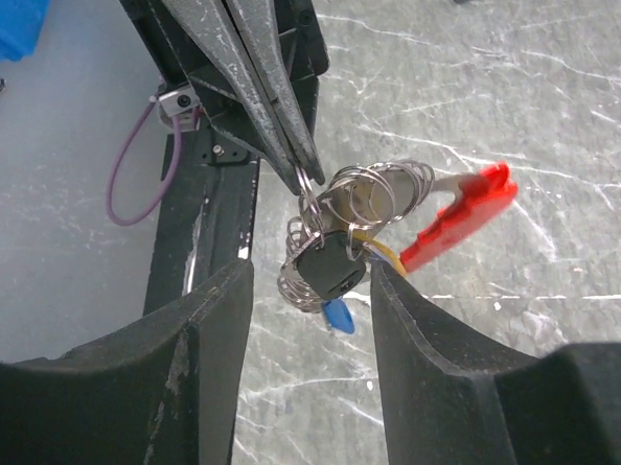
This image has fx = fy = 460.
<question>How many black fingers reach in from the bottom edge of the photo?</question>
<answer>There are two black fingers.</answer>
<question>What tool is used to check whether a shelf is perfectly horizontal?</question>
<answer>A spirit level</answer>
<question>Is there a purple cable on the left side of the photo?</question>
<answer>Yes</answer>
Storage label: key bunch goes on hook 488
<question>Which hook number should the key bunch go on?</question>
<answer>Hook 488</answer>
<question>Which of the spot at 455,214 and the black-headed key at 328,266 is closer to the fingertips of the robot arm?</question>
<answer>the black-headed key</answer>
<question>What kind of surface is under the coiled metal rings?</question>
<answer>A grey marbled surface</answer>
